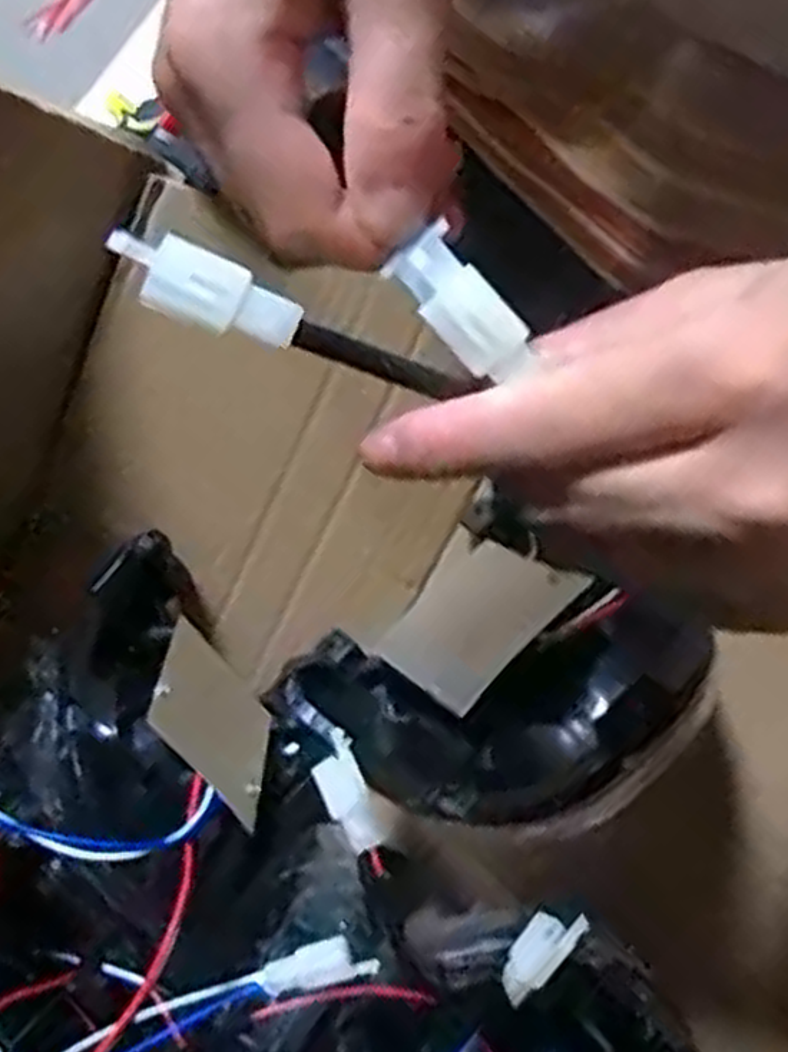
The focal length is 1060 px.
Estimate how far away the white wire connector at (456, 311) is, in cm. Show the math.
Endpoints: (408, 243), (516, 368)
Actual span ≈ 3.1 cm
Span in pixels = √((516 − 408)² + (368 − 243)²) = 165 px
Depth = focal length × actual span / span in pixels = 1060 × 3.1 / 165 = 19.9 cm
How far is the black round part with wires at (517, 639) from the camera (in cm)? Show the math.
Endpoints: (334, 633), (603, 819)
Actual span ≈ 10.9 cm
Span in pixels = √((603 − 334)² + (819 − 633)²) = 327 px
Depth = focal length × actual span / span in pixels = 1060 × 10.9 / 327 = 35.3 cm
